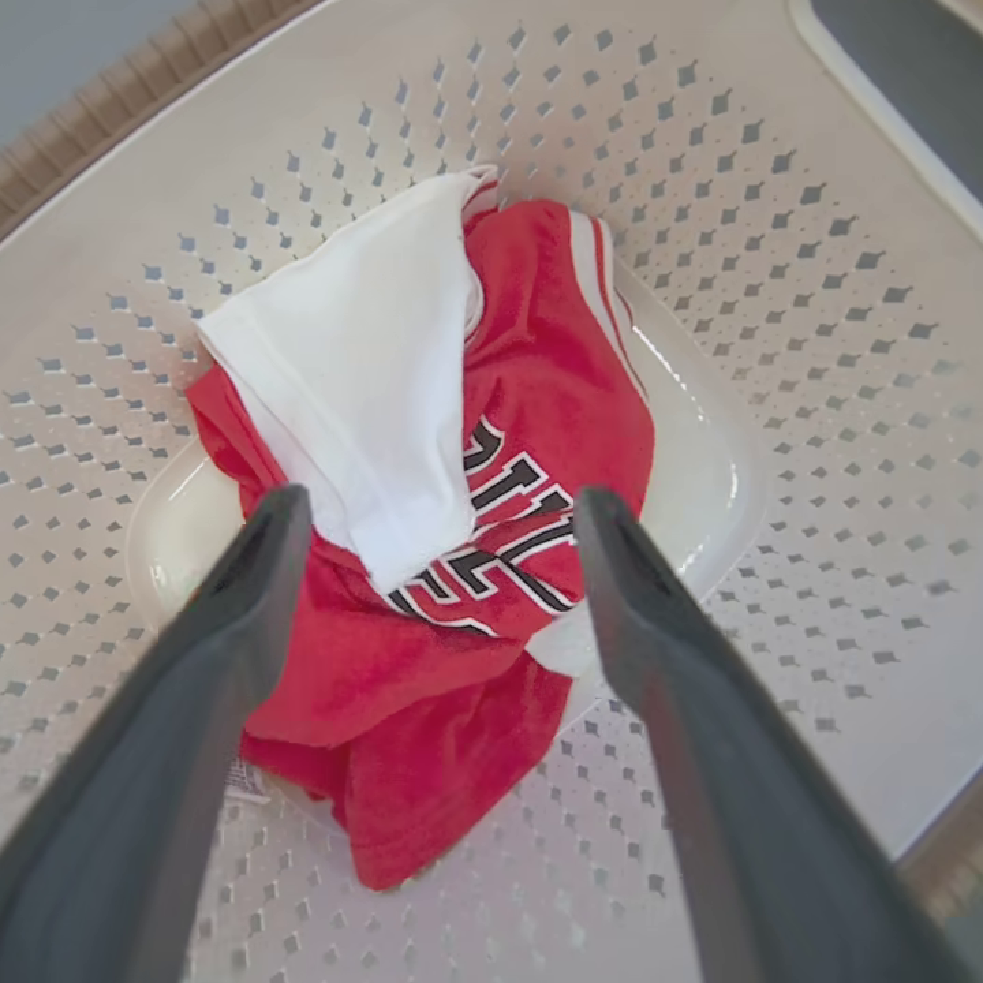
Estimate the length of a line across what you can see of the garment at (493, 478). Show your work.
Real span ~ 21.9 cm
Edge pixels: (352, 855), (591, 220)
Span in pixels = sqrt((591 - 352)**2 + (855 - 220)**2) = 678 px
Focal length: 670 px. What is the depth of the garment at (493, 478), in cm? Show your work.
Depth = focal length * real span / span in pixels = 670 * 21.9 / 678 = 21.6 cm
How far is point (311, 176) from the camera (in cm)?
19.9
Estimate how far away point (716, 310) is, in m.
0.23
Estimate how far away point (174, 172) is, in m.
0.16
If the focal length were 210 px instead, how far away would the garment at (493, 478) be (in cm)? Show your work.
Depth = focal length * real span / span in pixels = 210 * 21.9 / 678 = 6.8 cm
